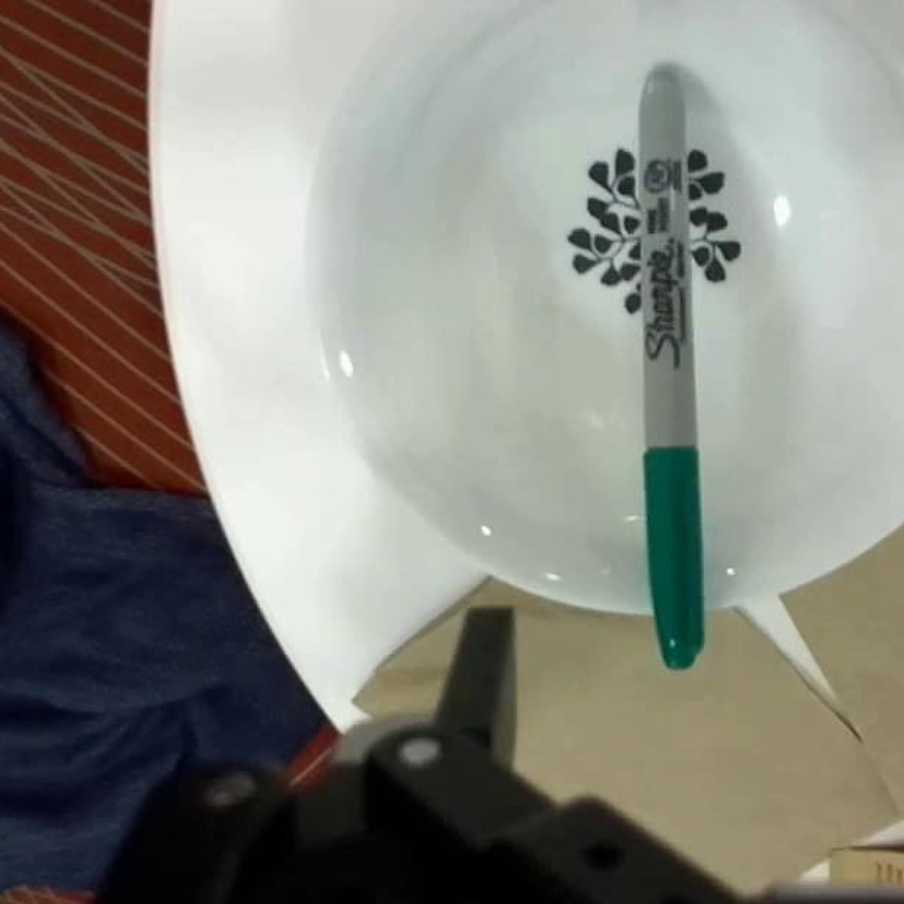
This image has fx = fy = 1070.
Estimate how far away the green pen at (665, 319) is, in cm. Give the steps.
True span ≈ 14.0 cm
Endpoints: (656, 68), (678, 667)
Span in the image = √((678 - 656)² + (667 - 68)²) = 599 px
Distance = focal length × true span / span in the image = 1070 × 14.0 / 599 = 25.0 cm
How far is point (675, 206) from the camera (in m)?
0.251
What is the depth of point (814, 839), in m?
0.374
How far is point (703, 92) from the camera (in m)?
0.253
